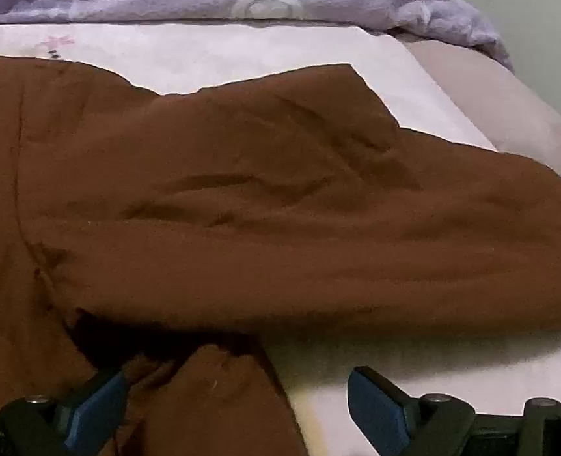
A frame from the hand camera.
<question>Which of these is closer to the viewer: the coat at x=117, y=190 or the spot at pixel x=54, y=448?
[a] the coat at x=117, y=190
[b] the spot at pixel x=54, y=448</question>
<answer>[b] the spot at pixel x=54, y=448</answer>
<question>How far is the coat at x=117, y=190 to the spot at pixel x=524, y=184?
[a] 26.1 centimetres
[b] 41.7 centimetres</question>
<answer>[a] 26.1 centimetres</answer>
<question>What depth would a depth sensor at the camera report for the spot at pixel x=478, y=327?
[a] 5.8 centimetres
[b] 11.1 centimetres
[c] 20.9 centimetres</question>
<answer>[c] 20.9 centimetres</answer>
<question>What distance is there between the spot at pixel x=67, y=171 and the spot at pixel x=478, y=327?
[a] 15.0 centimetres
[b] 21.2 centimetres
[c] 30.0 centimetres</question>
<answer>[b] 21.2 centimetres</answer>
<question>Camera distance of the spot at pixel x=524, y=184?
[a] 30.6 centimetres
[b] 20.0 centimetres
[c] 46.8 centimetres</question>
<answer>[a] 30.6 centimetres</answer>
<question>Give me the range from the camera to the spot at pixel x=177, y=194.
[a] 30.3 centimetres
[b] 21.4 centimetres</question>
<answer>[b] 21.4 centimetres</answer>
